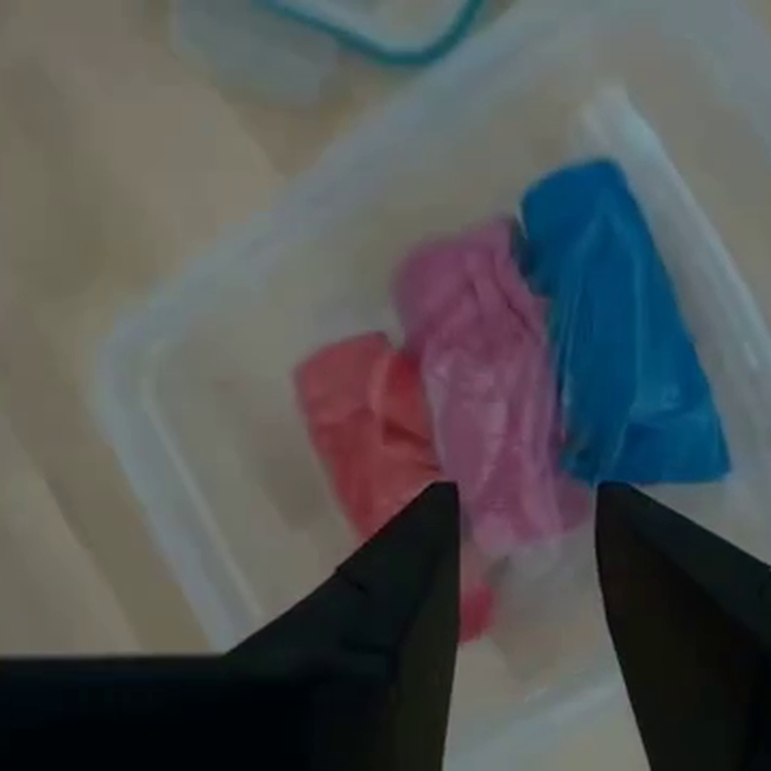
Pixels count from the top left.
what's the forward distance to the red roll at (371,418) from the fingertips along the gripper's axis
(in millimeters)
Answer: 119 millimetres
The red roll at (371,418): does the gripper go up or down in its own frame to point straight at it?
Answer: down
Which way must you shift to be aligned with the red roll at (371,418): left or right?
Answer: left
